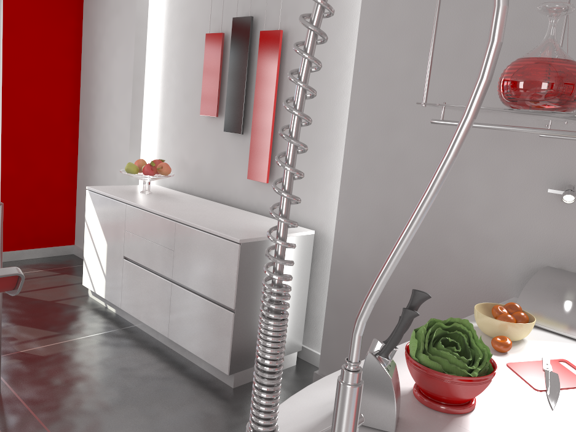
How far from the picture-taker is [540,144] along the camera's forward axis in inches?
89.4

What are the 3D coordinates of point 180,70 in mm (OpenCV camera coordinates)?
(-867, -1170, 4390)

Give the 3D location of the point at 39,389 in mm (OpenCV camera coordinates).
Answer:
(-1320, 921, 2927)

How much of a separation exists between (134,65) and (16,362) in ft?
8.14

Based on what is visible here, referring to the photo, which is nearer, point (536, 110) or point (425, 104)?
point (536, 110)

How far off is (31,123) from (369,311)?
5.09 m

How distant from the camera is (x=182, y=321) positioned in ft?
11.0

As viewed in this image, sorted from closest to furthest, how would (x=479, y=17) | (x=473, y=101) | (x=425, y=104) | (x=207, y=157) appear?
(x=473, y=101) < (x=425, y=104) < (x=479, y=17) < (x=207, y=157)

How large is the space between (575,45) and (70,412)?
2843 millimetres

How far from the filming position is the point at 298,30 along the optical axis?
3.47 m

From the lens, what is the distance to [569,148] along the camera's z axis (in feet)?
7.19

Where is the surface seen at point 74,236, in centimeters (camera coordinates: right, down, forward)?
(-212, 21, 543)

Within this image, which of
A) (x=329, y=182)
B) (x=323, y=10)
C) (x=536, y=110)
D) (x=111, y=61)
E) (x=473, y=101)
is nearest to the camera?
(x=473, y=101)

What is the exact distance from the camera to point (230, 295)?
302 centimetres

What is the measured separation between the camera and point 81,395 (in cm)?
291

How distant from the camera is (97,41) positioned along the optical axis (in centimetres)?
489

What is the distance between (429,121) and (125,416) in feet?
6.88

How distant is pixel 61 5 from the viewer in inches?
193

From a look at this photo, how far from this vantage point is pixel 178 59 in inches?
173

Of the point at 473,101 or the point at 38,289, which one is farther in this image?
the point at 38,289

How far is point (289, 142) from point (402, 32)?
92.1 inches

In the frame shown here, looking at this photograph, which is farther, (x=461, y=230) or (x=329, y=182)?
(x=329, y=182)

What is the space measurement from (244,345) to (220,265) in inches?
19.0
